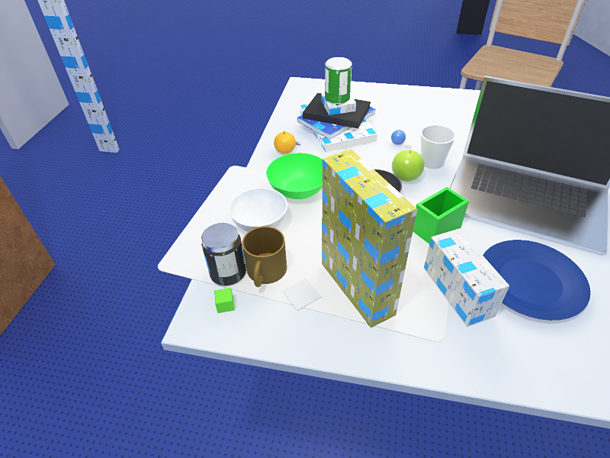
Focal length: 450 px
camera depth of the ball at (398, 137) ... 1.28 m
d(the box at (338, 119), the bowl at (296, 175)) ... 0.23 m
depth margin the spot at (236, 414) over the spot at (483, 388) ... 0.79 m
